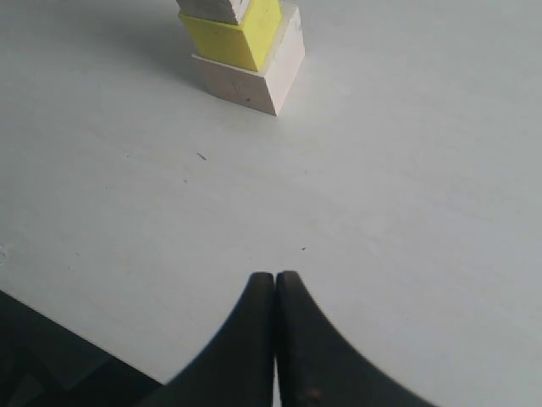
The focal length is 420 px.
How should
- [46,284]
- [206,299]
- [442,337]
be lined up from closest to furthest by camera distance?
[442,337] < [206,299] < [46,284]

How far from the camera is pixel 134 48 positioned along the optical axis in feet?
1.69

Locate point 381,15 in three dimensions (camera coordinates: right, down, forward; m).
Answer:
(0.123, -0.190, 0.464)

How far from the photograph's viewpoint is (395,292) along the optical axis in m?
0.38

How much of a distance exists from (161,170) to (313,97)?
184 millimetres

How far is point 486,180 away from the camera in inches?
15.47

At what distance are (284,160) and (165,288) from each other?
17.7 cm

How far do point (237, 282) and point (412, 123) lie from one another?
235mm

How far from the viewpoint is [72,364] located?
42.5cm

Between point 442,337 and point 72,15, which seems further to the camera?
point 72,15

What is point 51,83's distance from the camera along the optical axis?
0.52 meters

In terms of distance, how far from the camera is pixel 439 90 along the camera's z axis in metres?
0.43

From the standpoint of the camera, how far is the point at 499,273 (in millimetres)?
368

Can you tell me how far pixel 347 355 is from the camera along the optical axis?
0.249ft

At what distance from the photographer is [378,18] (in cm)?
46.4

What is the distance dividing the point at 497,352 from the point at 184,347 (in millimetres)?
276

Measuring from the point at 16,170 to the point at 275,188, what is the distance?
311 mm

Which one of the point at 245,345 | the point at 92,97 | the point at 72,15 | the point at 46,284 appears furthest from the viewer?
the point at 72,15

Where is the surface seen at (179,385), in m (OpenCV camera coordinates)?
(-0.014, 0.031, 0.066)

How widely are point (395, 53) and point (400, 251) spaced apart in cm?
21.0

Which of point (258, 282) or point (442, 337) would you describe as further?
point (442, 337)

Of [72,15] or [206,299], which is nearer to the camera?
[206,299]

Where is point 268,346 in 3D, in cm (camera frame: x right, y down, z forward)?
(0.0, 3.2, 8.4)
